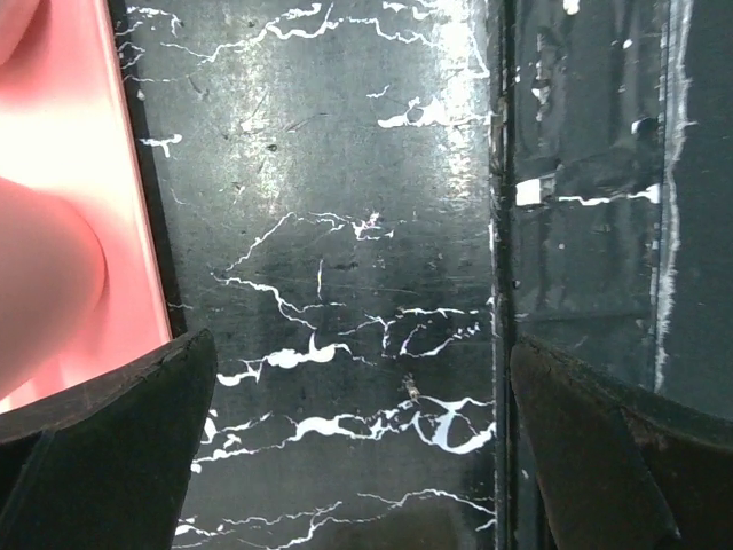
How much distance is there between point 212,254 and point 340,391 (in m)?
0.079

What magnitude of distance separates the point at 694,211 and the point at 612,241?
0.036 m

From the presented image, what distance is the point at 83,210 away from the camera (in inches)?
7.89

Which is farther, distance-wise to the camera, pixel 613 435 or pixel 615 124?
pixel 615 124

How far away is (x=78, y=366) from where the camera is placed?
21.1cm

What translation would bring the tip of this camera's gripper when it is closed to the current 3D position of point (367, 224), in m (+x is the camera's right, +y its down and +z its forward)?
(0.002, -0.040, 0.055)

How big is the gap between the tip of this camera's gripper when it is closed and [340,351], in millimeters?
65

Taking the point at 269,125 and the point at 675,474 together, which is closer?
the point at 675,474

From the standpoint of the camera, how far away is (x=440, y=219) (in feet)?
0.670

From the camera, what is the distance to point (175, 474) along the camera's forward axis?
11.7cm

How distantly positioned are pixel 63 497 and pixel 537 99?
0.200m

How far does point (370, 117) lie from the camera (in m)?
0.197

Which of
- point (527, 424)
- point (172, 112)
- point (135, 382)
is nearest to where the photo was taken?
point (135, 382)

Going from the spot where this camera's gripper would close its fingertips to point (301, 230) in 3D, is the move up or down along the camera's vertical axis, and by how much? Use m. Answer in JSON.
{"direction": "up", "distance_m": 0.037}

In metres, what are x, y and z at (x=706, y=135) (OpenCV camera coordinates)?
(0.139, -0.057, 0.200)

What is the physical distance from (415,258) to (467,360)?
0.165 ft

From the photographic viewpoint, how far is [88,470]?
3.16 inches

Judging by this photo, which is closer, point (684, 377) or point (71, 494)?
point (71, 494)

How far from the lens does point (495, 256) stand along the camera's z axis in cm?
20.8

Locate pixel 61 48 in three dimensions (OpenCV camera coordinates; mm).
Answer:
(-117, -87, 190)

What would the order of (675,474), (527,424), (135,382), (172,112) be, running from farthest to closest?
(172,112) > (527,424) > (135,382) > (675,474)

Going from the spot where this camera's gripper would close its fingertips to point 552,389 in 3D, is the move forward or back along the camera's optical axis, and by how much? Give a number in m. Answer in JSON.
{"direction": "back", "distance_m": 0.034}

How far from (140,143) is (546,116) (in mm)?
164

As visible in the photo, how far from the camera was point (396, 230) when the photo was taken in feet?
0.672

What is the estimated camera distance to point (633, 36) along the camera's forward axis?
7.69 inches

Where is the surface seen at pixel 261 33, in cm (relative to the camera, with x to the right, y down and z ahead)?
(-4.0, -9.3, 19.2)

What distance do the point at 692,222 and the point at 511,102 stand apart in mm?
92
